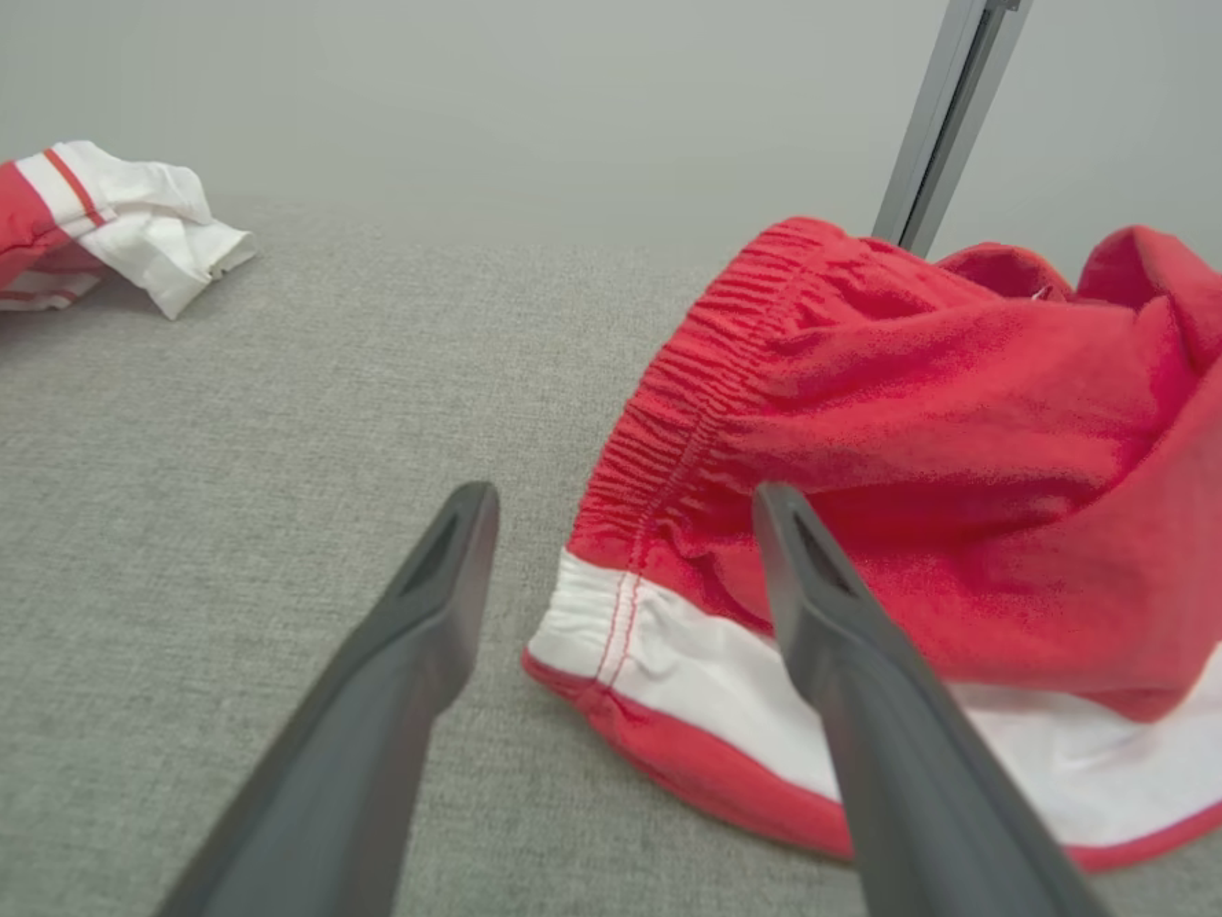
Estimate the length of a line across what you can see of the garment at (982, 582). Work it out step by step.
True size ~ 15.6 cm
Endpoints: (713, 283), (1204, 830)
Size in pixels = sqrt((1204 - 713)**2 + (830 - 283)**2) = 735 px
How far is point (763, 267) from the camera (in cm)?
13.6
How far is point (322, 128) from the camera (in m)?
0.62
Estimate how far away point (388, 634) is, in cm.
7.6
